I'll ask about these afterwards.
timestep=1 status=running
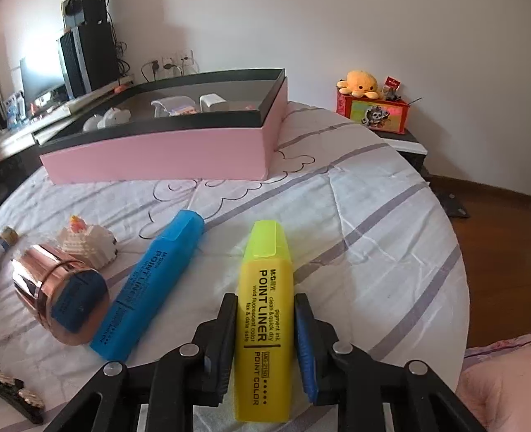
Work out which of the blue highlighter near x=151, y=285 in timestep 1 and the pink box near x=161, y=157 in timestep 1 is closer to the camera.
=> the blue highlighter
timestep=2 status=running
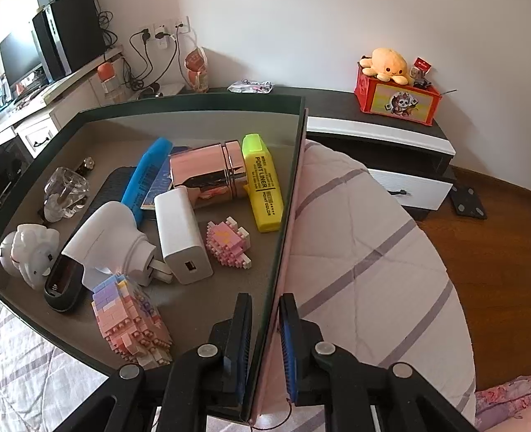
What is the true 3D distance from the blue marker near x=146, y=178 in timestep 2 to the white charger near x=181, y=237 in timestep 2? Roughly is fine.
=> approx. 0.10 m
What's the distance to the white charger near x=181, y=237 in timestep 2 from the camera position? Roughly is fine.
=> approx. 0.14 m
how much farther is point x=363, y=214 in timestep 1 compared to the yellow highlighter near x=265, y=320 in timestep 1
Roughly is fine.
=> approx. 0.07 m
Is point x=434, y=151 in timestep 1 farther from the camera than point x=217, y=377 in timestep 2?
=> yes
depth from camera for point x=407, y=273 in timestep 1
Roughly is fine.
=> approx. 0.13 m
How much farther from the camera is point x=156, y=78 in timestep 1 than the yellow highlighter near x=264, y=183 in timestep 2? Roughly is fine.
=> 0.97 m
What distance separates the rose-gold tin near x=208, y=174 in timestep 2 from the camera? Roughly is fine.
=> approx. 0.17 m
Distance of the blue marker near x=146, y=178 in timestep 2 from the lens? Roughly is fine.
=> approx. 0.20 m
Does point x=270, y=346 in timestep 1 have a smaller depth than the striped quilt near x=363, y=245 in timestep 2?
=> yes
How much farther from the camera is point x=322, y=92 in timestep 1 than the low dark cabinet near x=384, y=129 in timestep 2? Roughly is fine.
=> 0.36 m
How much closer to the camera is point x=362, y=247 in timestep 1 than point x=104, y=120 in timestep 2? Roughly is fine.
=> 0.11 m
